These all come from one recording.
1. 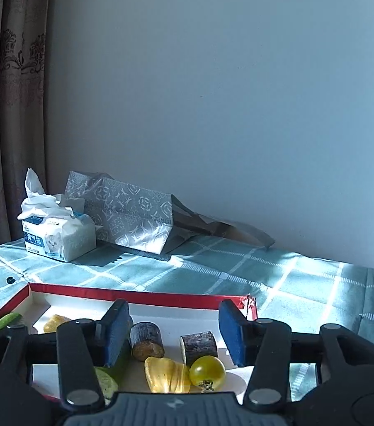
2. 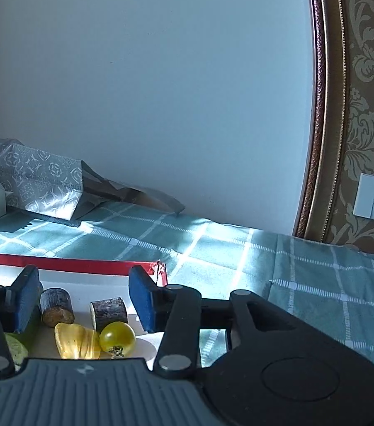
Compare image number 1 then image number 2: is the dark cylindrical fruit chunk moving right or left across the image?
Left.
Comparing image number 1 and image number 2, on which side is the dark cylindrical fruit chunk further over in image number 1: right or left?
Right.
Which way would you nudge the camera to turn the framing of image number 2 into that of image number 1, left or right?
Left.
